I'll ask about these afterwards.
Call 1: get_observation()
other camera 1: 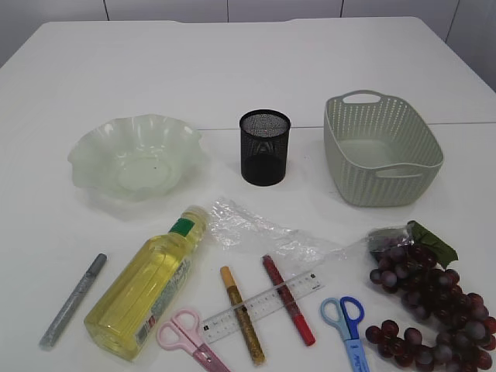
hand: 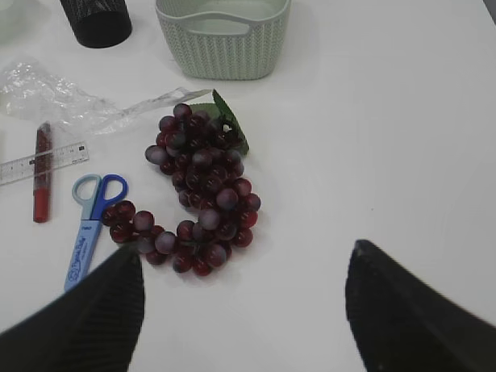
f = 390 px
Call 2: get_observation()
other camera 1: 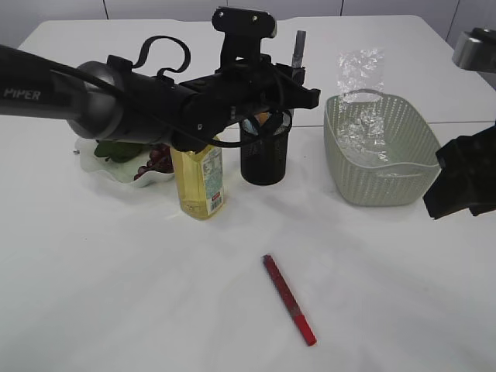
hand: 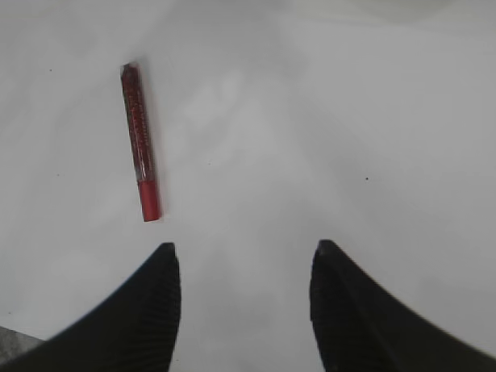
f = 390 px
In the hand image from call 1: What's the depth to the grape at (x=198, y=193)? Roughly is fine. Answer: 35 cm
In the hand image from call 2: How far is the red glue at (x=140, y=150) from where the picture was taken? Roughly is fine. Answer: 32 cm
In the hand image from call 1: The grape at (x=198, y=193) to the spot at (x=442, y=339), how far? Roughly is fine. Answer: 29 cm
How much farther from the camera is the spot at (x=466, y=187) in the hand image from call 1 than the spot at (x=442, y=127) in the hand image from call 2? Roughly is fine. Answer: 11 cm
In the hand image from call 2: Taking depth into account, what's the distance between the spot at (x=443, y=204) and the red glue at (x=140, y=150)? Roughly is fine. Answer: 23 cm
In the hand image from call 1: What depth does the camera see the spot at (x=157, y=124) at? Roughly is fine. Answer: 45 cm
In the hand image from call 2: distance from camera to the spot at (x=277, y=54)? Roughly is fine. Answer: 31 cm
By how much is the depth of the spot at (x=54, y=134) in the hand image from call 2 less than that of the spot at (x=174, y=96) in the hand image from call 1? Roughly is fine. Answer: 13 cm
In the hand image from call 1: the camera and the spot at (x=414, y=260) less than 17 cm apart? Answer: No
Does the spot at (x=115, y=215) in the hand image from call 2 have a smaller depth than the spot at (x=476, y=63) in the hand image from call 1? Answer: Yes
